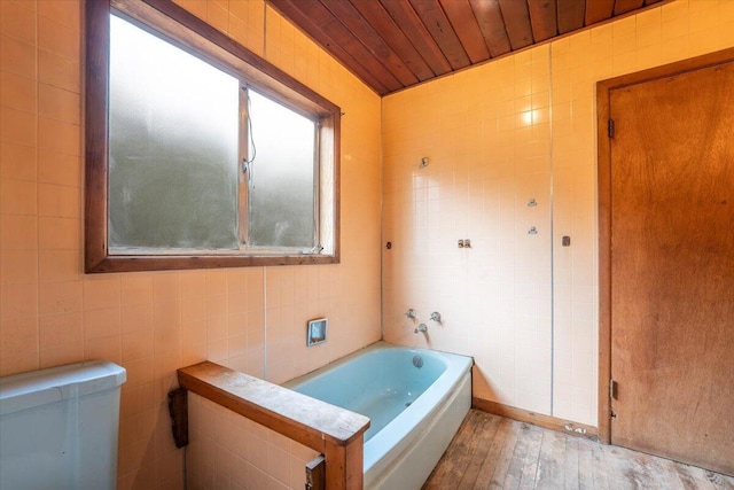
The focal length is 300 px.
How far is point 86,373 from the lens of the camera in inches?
36.6

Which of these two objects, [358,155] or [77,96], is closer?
[77,96]

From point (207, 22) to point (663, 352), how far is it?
283 centimetres

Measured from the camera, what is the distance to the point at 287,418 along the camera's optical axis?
3.12 ft

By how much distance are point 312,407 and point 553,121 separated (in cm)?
211

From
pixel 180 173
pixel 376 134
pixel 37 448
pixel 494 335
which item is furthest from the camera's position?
pixel 376 134

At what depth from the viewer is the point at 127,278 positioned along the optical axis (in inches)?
44.7

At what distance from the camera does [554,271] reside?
6.24 ft

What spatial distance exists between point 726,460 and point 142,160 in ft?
10.1

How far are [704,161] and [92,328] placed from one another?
2.80m

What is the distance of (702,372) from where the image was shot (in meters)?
1.56

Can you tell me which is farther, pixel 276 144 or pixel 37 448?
pixel 276 144

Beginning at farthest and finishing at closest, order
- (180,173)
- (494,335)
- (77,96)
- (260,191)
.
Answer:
(494,335)
(260,191)
(180,173)
(77,96)

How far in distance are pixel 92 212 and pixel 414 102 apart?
220 centimetres

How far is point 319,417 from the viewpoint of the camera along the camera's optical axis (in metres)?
0.96

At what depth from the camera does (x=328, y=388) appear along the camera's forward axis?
1909 millimetres

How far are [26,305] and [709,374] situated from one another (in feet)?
9.45

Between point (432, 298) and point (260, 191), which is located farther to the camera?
point (432, 298)

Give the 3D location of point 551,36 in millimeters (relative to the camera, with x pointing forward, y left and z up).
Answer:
(1914, -1158, 1313)

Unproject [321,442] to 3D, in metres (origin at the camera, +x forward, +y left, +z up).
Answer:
(0.88, 0.13, -0.57)

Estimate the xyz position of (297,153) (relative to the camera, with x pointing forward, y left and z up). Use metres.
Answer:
(1.99, 0.45, 0.60)

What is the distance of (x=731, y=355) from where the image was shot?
1.50 meters

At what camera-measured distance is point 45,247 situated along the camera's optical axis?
0.96 metres
